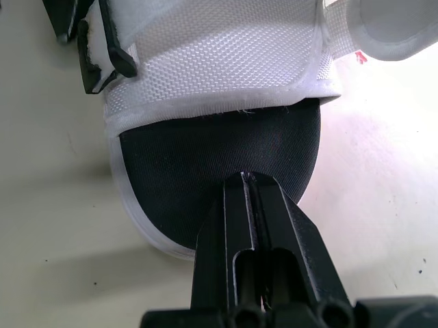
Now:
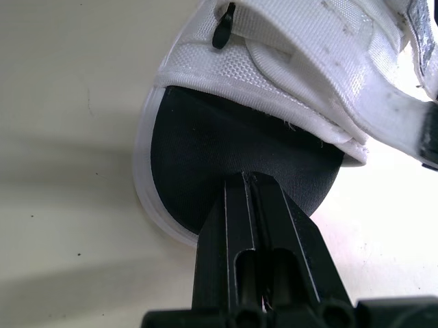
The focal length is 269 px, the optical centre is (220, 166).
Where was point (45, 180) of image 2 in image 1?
[46, 221]
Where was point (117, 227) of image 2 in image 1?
[123, 247]
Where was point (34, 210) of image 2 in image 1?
[44, 251]
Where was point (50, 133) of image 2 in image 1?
[39, 179]
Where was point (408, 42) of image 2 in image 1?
out of view
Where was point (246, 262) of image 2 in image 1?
on the gripper
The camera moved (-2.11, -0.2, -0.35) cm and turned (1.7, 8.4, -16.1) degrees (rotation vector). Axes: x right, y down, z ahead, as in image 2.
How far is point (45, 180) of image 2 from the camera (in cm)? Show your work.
Match in image 1: (46, 221)
Lens distortion: small
Corrected for the turn = (46, 221) rotated by (-1.7, -8.4, 16.1) degrees = (-28, 174)
Shift in x = -28 - 45 = -73 px
Pixels from centre = -28 - 220 = -248 px
Depth = (focal length * move right - pixels from centre * move ahead) / shift = (269 * (-2.11) - (-248) * (-0.35)) / (-73) = (-567.59 - 86.8) / (-73) = -654.39 / (-73) = 9.0 cm
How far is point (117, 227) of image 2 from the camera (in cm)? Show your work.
Match in image 1: (123, 247)
Lens distortion: small
Corrected for the turn = (123, 247) rotated by (-1.7, -8.4, 16.1) degrees = (53, 224)
Shift in x = 53 - 117 = -64 px
Pixels from centre = 53 - 220 = -167 px
Depth = (focal length * move right - pixels from centre * move ahead) / shift = (269 * (-2.11) - (-167) * (-0.35)) / (-64) = (-567.59 - 58.45) / (-64) = -626.04 / (-64) = 9.8 cm
